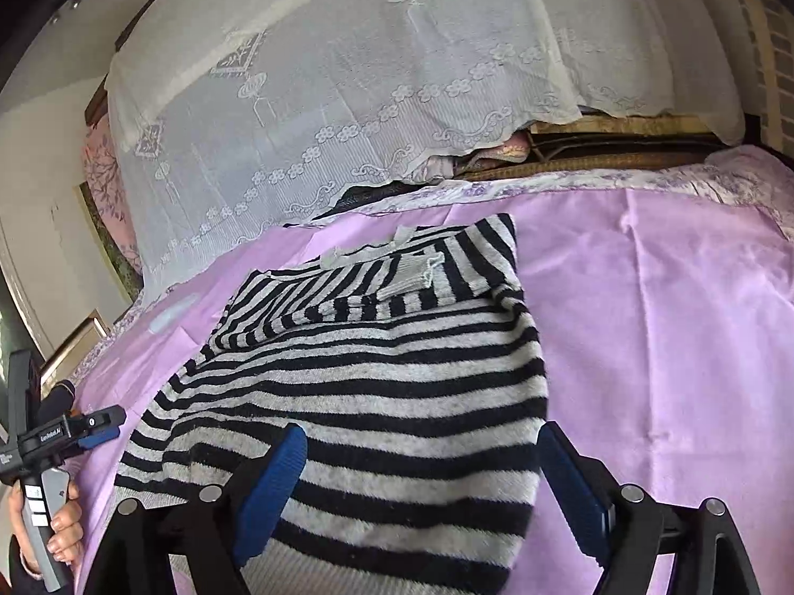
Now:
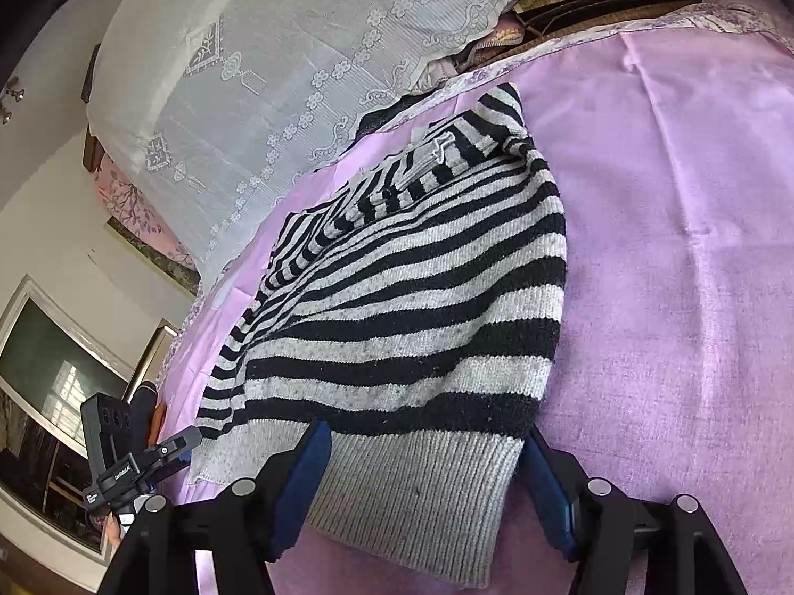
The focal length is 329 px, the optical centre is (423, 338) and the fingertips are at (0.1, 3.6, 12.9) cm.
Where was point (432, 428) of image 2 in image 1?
[410, 578]
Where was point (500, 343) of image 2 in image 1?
[480, 518]
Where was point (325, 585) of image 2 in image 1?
out of view
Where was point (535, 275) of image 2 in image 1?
[518, 460]
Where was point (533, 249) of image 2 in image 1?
[518, 432]
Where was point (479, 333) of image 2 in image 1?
[460, 503]
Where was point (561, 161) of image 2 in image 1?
[548, 328]
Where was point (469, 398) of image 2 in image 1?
[450, 561]
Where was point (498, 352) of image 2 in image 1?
[478, 526]
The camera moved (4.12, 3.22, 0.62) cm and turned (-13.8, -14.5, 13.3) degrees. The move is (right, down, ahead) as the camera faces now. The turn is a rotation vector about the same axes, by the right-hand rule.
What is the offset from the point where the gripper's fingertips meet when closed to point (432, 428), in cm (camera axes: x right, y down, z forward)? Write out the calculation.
In image 1: (410, 578)
Lens distortion: large, but it has little effect on this depth
Without the rotation = (410, 578) rotated by (13.8, 14.5, -13.3) degrees = (533, 468)
Shift in x = 533 - 432 = 101 px
Pixels from centre = 533 - 423 = 110 px
Depth = (focal length × move right - pixels from centre × move ahead) / shift = (329 × 4.12 - 110 × 0.62) / 101 = (1355.48 - 68.2) / 101 = 1287.28 / 101 = 12.7 cm
Right of the camera = (x - centre x) × depth / focal length = (432 - 423) × 12.7 / 329 = 0.3 cm
Down from the camera = (y - centre y) × depth / focal length = (428 - 338) × 12.7 / 329 = 3.5 cm
From the fingertips = (right, down, depth) - fingertips = (0.3, 3.5, 12.7) - (0.1, 3.6, 12.9) = (0.2, -0.1, -0.2) cm
If I closed now, would that point be between the fingertips? yes
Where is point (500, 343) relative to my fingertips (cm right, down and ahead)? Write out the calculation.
In image 1: (480, 518)
Lens distortion: too large to triangulate
Depth by eye ≈ 11.7 cm
Right of the camera = (x - centre x) × depth / focal length = (500 - 423) × 11.7 / 329 = 2.7 cm
Down from the camera = (y - centre y) × depth / focal length = (343 - 338) × 11.7 / 329 = 0.2 cm
From the fingertips = (right, down, depth) - fingertips = (2.7, 0.2, 11.7) - (0.1, 3.6, 12.9) = (2.6, -3.4, -1.2) cm
If I closed now, would that point be between the fingertips? no
